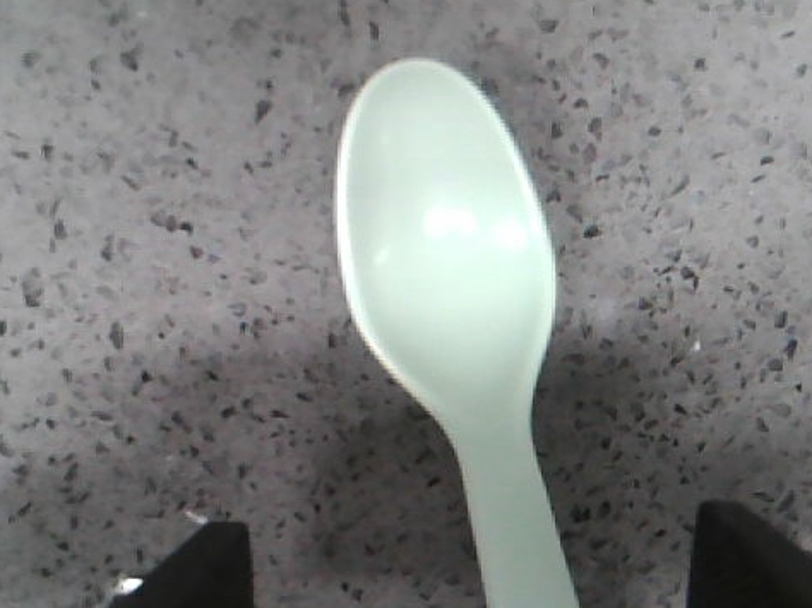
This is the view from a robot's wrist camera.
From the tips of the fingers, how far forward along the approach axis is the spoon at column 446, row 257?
3.6 cm.
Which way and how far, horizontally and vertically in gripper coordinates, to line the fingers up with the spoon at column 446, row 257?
Left 0.3 cm and up 3.6 cm.
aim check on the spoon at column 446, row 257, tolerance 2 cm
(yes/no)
no
